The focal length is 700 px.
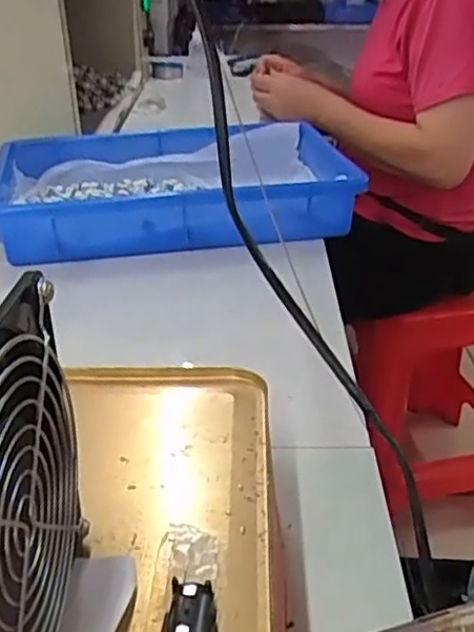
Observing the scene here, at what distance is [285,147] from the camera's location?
870mm

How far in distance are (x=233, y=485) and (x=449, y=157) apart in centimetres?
84.3

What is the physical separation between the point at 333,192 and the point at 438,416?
1.12 metres

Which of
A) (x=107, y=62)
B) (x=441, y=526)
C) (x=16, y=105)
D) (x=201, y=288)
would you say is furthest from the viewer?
(x=441, y=526)

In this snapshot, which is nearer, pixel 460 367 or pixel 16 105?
pixel 16 105

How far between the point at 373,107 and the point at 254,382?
0.78 meters

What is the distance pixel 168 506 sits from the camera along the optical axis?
296 mm

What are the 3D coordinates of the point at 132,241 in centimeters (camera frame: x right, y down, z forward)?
(-10.0, -7.1, 67.9)

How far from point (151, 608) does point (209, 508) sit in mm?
55

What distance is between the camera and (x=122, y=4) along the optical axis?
1.16 meters

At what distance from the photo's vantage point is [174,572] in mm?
265

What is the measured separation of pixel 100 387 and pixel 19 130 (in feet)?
1.89

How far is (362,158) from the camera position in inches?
41.32

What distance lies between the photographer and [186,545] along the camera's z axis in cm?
27.6

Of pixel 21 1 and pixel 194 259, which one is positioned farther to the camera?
pixel 21 1

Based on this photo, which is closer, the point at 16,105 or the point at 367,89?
the point at 16,105

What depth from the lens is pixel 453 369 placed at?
1.59 metres

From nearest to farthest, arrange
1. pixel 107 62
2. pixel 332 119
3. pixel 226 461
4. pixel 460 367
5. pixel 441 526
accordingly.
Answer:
pixel 226 461, pixel 332 119, pixel 107 62, pixel 441 526, pixel 460 367

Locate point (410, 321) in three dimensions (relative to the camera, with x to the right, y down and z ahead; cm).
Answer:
(29.8, 1.0, 120.2)

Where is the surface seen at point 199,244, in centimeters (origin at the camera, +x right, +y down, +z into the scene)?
(-3.7, -6.9, 68.7)

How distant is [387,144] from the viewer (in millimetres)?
1032

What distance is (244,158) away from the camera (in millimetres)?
878

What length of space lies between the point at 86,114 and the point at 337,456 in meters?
0.88
